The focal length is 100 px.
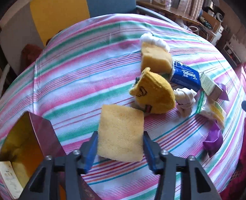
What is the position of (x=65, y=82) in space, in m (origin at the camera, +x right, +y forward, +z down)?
(-0.119, 0.178, -0.038)

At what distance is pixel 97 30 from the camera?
0.676ft

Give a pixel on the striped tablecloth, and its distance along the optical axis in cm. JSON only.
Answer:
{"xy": [84, 78], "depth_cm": 18.2}

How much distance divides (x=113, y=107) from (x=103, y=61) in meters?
0.127

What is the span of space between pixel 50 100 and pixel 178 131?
250 mm

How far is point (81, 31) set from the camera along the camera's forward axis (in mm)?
201

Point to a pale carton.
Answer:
[8, 178]

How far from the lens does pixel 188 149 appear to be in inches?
5.16

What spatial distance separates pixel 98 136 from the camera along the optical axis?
0.106 meters

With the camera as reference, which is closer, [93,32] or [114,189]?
[114,189]

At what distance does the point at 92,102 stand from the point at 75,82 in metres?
0.059

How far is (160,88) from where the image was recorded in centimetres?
10.8

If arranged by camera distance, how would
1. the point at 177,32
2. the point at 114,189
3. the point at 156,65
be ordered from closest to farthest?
the point at 114,189 < the point at 156,65 < the point at 177,32

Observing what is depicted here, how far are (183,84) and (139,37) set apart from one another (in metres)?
0.169

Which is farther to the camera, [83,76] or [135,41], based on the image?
[135,41]

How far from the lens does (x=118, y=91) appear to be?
17.4 cm

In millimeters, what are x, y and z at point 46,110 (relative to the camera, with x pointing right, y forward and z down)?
(-151, 151, 18)

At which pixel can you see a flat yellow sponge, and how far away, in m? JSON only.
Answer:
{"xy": [120, 132], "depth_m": 0.109}

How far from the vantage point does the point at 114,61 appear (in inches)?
7.96

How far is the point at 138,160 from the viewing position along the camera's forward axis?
9.6 cm
